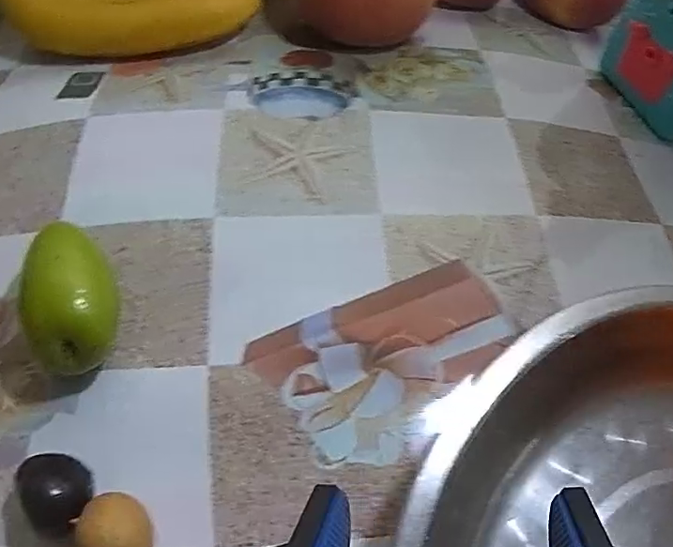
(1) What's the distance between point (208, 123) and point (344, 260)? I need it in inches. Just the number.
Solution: 3.7
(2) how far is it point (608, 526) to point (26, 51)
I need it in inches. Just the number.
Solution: 14.8
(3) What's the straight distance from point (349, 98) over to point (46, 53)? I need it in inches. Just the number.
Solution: 7.1
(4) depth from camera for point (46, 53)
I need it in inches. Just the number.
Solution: 11.3
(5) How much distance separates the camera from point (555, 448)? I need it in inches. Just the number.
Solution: 7.1
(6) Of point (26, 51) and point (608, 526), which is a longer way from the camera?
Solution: point (26, 51)
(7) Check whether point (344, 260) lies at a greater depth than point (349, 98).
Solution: no
